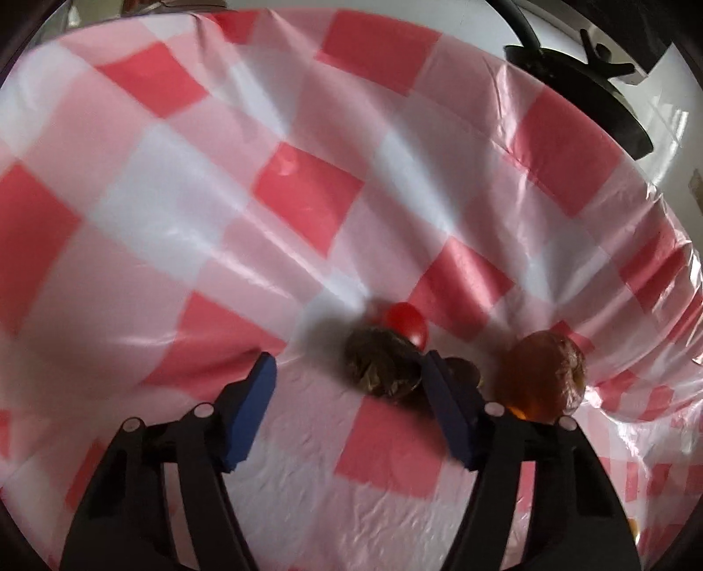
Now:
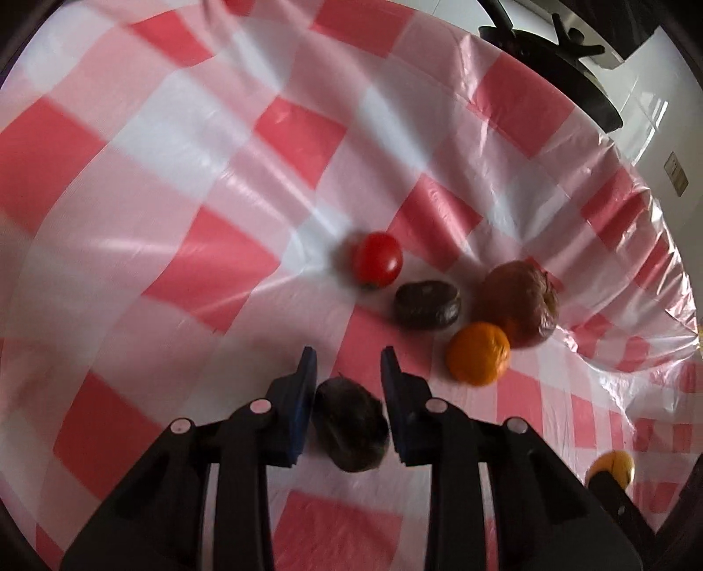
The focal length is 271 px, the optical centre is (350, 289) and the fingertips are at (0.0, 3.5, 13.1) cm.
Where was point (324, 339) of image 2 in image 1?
[333, 427]
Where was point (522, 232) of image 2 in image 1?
[556, 295]
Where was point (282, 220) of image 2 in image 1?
[288, 299]
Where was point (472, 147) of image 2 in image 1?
[509, 205]
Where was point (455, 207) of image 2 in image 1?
[485, 273]
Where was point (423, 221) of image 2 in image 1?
[448, 288]
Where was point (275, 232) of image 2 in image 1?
[280, 314]
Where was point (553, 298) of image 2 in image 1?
[582, 370]
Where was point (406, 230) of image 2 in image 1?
[428, 298]
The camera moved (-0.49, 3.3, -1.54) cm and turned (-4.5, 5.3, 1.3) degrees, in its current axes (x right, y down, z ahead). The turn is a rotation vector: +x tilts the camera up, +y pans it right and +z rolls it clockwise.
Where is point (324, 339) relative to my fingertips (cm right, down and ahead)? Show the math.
Match in image 1: (333, 427)
Lens distortion: too large to triangulate
Estimated depth ≈ 14.3 cm
Right of the camera = (x - centre x) · depth / focal length = (324 - 350) · 14.3 / 271 = -1.4 cm
Down from the camera = (y - centre y) · depth / focal length = (339 - 289) · 14.3 / 271 = 2.6 cm
From the fingertips = (right, down, depth) - fingertips = (-1.4, 2.6, 14.3) - (0.0, 3.5, 13.1) = (-1.4, -0.9, 1.2) cm
Is that point where the fingertips would close? maybe
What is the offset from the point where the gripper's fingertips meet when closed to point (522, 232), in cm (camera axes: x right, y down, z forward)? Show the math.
Match in image 1: (556, 295)
Lens distortion: too large to triangulate
Estimated depth ≈ 17.3 cm
Right of the camera ≈ 13.1 cm
Down from the camera ≈ -4.3 cm
From the fingertips = (right, down, depth) - fingertips = (13.1, -4.3, 17.3) - (0.0, 3.5, 13.1) = (13.1, -7.8, 4.2) cm
Is that point where the fingertips would close? no
